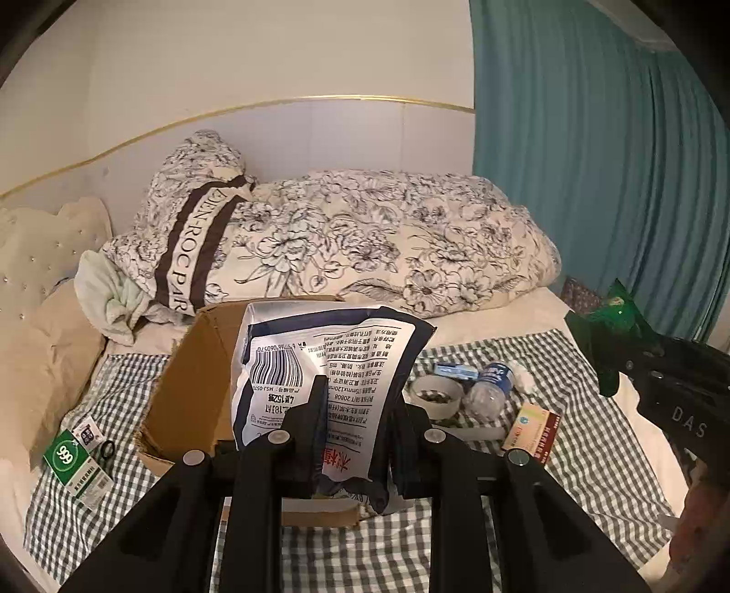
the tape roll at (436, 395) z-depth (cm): 44
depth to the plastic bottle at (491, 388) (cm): 37
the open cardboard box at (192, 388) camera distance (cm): 33
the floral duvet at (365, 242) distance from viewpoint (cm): 57
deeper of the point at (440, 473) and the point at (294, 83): point at (294, 83)
